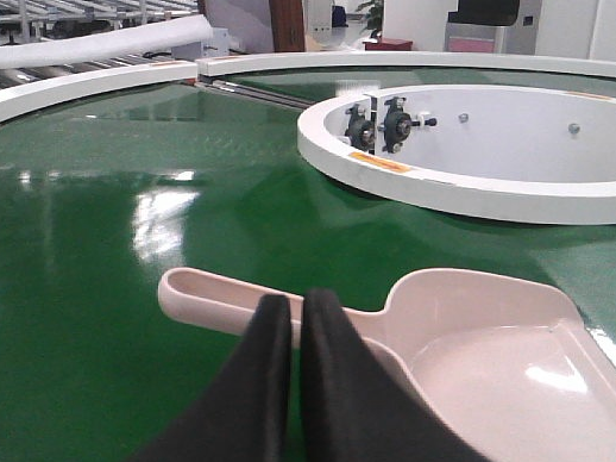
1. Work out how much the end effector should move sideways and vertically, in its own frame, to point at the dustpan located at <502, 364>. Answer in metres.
It's 0.139m to the right and 0.181m down in the gripper's frame.
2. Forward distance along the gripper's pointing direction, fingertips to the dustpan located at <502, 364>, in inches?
8.3in forward.
